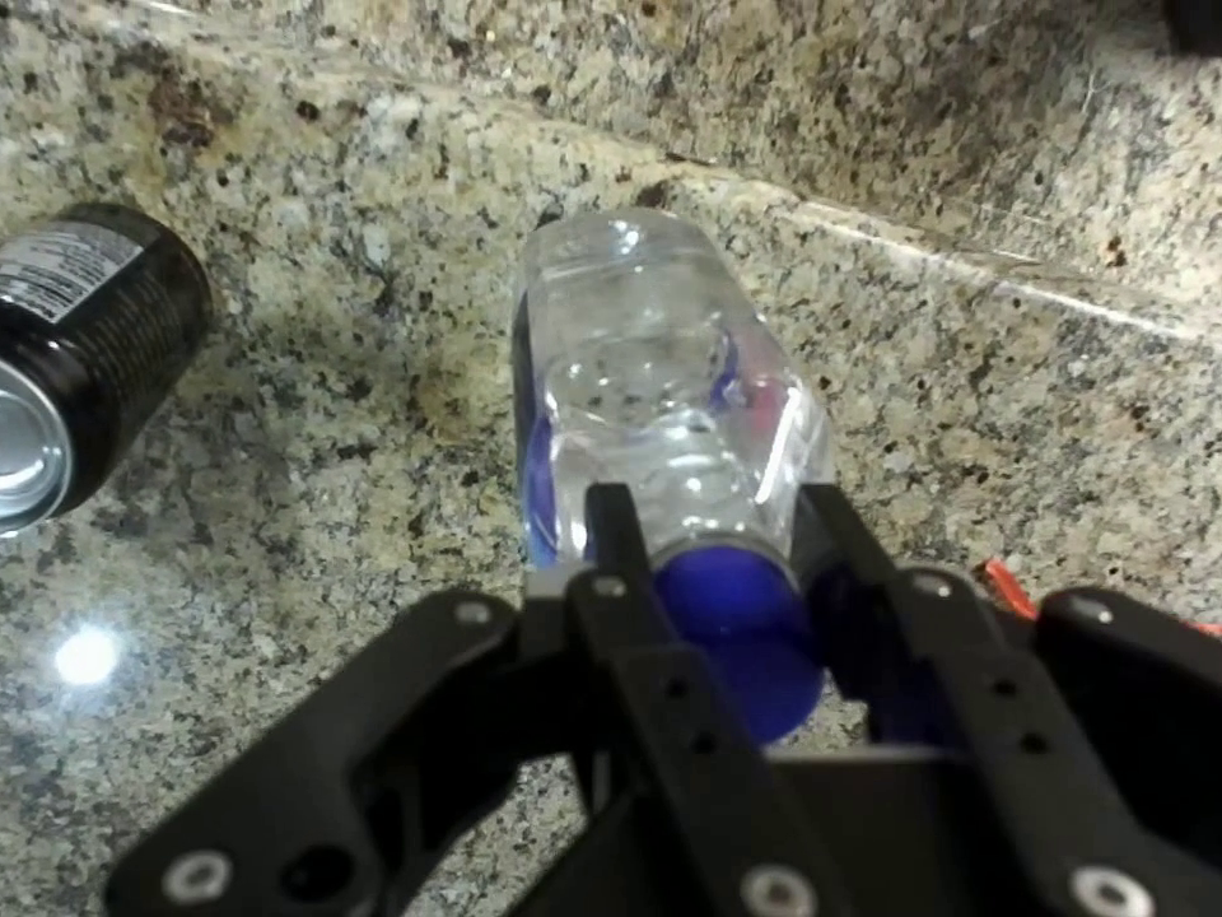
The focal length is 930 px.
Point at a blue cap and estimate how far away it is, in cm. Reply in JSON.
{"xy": [731, 600], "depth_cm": 14.6}
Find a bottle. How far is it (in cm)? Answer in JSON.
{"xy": [668, 409], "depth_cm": 18.4}
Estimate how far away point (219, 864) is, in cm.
8.1
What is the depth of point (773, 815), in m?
0.077
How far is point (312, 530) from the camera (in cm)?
38.7
